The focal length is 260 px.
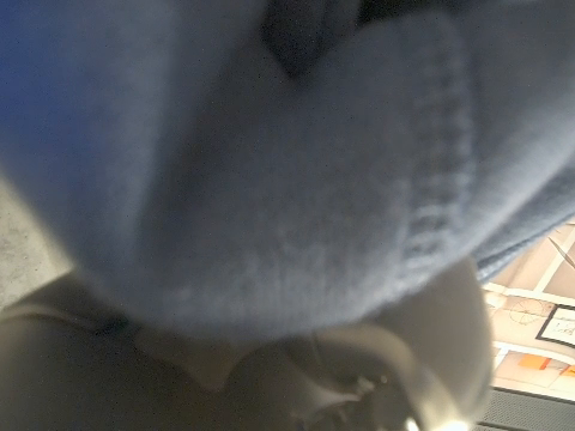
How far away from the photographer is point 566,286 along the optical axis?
480mm

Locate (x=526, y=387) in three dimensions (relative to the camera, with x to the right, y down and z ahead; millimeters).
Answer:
(589, 391, 593)

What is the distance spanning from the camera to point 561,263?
0.464 m

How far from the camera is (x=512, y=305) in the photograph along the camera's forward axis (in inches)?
20.24

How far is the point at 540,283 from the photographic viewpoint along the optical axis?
485 millimetres

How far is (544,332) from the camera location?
52.6cm

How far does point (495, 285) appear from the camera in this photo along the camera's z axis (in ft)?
1.649

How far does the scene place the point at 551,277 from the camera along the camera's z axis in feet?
1.565

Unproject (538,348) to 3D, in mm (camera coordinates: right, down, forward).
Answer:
(568, 279, 544)

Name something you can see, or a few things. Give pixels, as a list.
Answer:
- blue fabric (291, 156)

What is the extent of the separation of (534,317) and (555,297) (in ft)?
0.187

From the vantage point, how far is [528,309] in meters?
0.511
